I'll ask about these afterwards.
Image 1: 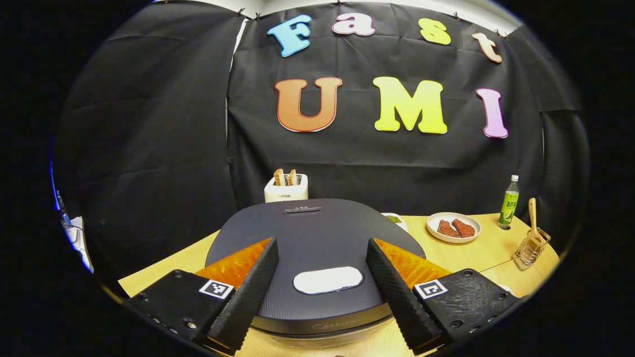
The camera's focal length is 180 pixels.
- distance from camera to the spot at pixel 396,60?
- 25.2 in
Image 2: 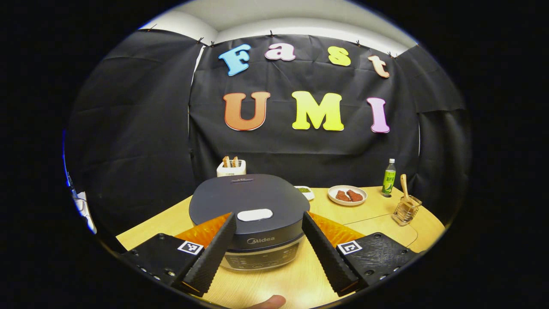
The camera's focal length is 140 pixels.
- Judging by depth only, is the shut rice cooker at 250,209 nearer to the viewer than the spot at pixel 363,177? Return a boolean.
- true
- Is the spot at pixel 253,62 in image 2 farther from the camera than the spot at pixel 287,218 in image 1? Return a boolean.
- true
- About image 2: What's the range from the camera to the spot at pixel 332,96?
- 32.1 in
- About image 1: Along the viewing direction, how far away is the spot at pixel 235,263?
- 3.9 in
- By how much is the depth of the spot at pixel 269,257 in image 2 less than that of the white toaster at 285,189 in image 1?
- 13.8 in
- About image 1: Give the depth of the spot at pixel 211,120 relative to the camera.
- 29.2 in
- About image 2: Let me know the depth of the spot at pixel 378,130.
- 29.5 in
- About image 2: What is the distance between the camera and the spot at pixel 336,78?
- 30.3 in
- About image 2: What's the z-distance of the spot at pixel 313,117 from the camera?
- 33.7 in
